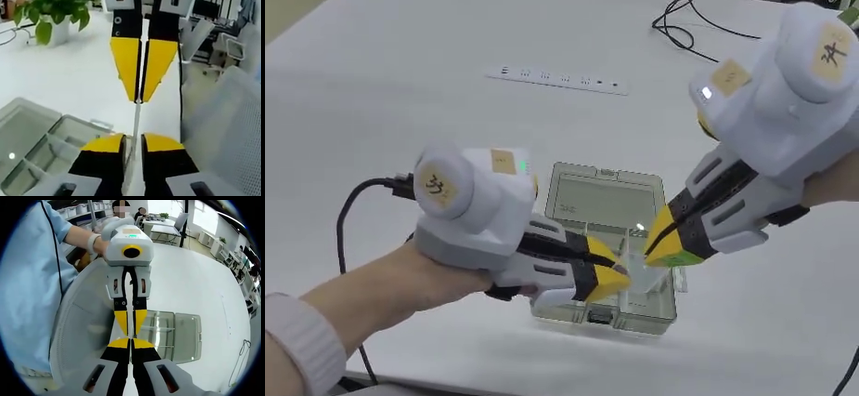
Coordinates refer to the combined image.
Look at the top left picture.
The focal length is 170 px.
Figure out whether pixel x=45, y=118 or pixel x=237, y=139 is nearer the camera.
Answer: Pixel x=237, y=139.
Tell me the distance from the viewpoint to pixel x=37, y=128.
Answer: About 232 mm.
In this photo, does pixel x=83, y=98 lie less than 200 mm from the point the shot was taken from? True or false?
Answer: False.
What distance separates pixel x=179, y=136 from pixel x=237, y=139?
Answer: About 120 mm.
